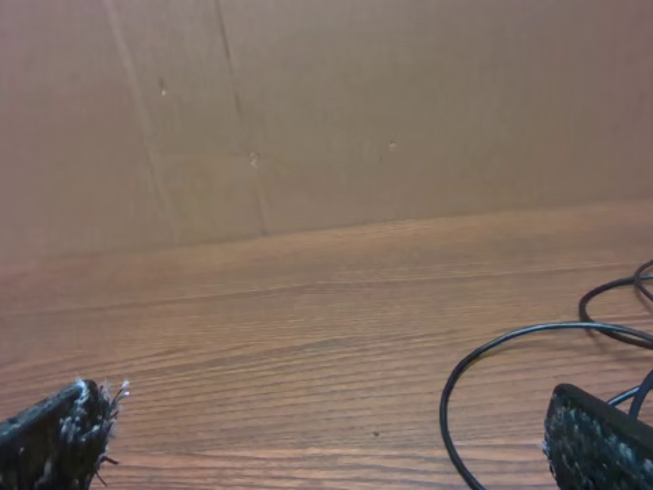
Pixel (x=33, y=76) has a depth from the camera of 60 centimeters.
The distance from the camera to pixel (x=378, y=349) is 39 centimeters.
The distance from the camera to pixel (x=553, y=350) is 35 centimeters.
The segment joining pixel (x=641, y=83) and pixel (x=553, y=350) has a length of 39 centimeters.
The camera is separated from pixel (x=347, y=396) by 34 centimeters.
